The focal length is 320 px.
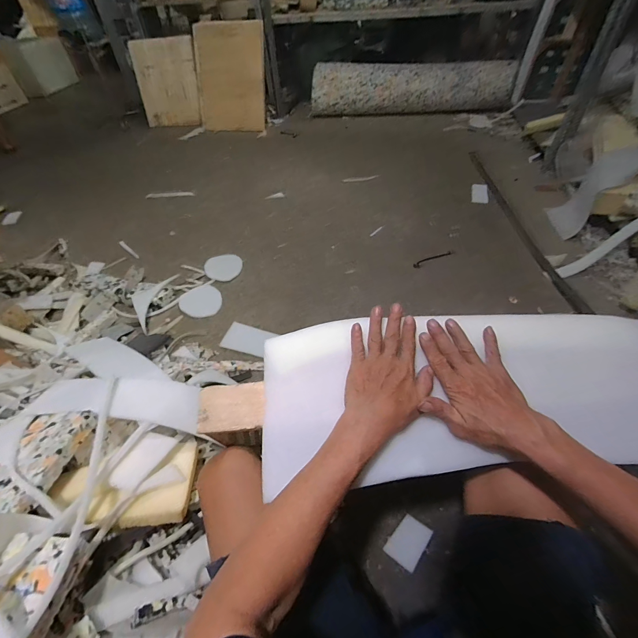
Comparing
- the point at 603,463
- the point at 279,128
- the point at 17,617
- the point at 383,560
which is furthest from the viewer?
the point at 279,128

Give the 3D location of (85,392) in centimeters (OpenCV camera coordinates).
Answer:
(-53.2, 16.7, 73.9)

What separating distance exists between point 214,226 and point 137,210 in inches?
20.69

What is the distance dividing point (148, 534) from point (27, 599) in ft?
0.771

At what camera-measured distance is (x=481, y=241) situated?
4.635ft

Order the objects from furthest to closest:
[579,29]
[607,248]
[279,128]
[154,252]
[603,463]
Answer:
1. [279,128]
2. [579,29]
3. [154,252]
4. [607,248]
5. [603,463]

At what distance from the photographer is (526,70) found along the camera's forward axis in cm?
209.4

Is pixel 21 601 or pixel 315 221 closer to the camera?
pixel 21 601

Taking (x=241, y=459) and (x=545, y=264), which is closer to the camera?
(x=241, y=459)

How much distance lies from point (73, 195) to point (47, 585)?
220.5cm

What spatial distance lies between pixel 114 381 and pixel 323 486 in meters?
0.660

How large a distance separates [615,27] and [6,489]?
2371 millimetres

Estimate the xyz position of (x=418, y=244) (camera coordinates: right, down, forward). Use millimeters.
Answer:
(481, -363, 1572)

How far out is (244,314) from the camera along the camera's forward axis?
1185 mm

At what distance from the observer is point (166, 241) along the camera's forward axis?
5.091 feet

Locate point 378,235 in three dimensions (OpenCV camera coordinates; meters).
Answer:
(0.269, -0.380, 1.472)

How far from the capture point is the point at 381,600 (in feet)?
2.061

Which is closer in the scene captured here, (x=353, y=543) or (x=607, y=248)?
(x=353, y=543)

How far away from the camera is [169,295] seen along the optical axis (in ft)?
4.061

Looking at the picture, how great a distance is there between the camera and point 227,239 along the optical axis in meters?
1.522

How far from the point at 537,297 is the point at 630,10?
1.136 meters

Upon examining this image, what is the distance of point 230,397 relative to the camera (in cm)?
43.9

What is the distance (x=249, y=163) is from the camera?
6.833 ft
